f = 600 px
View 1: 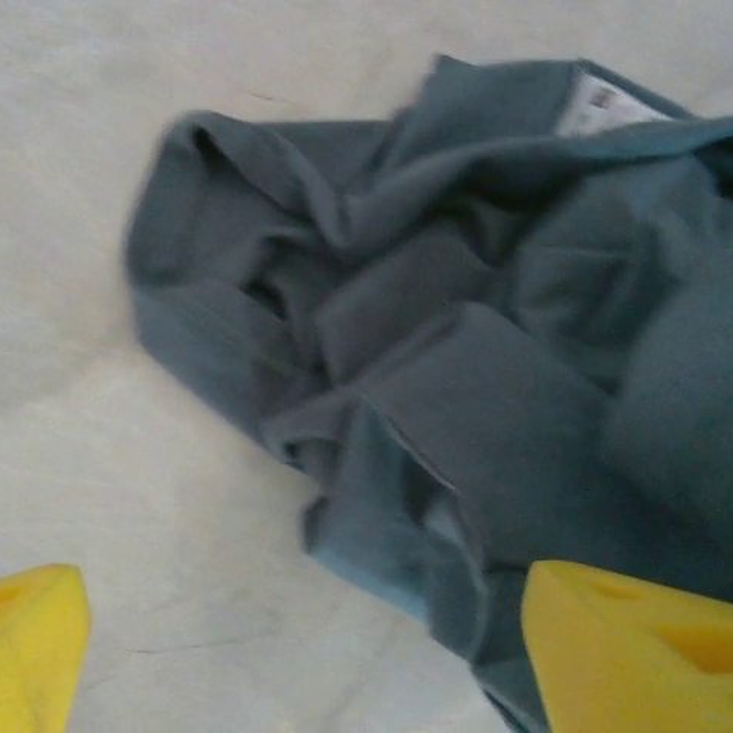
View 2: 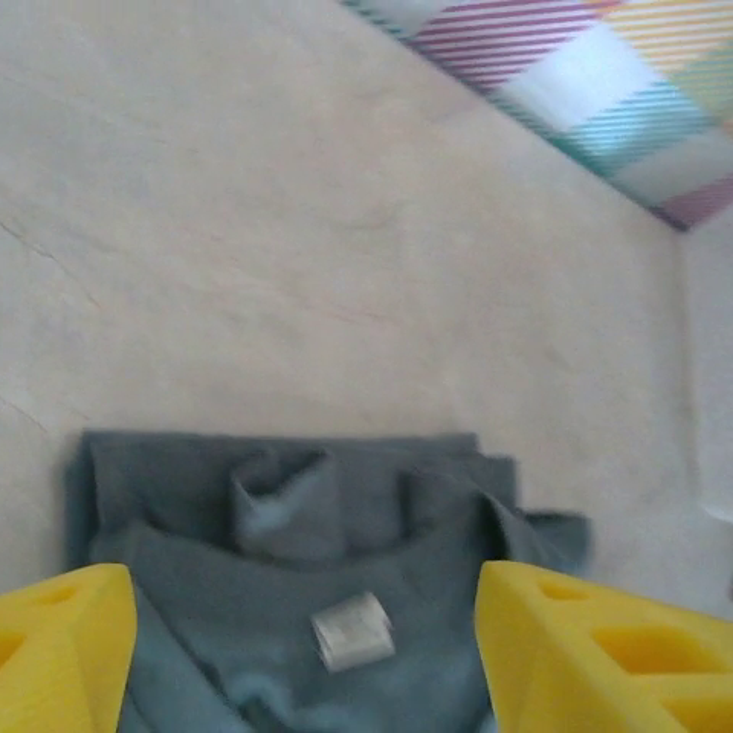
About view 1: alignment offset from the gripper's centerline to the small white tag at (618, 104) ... right: 13.7 cm, up: 6.2 cm
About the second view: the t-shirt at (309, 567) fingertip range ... 13.5 cm
